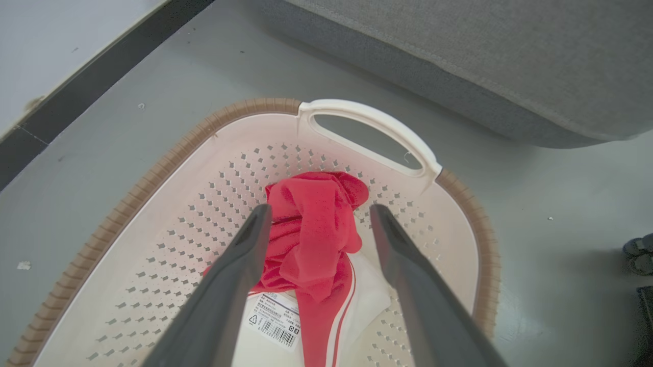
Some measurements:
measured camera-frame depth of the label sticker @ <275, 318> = 23.5 cm
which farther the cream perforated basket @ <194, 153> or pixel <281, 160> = pixel <281, 160>
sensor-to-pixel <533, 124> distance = 23.5 cm
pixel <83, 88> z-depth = 32.5 cm
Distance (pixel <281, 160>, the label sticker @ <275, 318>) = 15.3 cm
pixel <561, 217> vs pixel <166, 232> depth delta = 11.3 cm
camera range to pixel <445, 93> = 26.1 cm
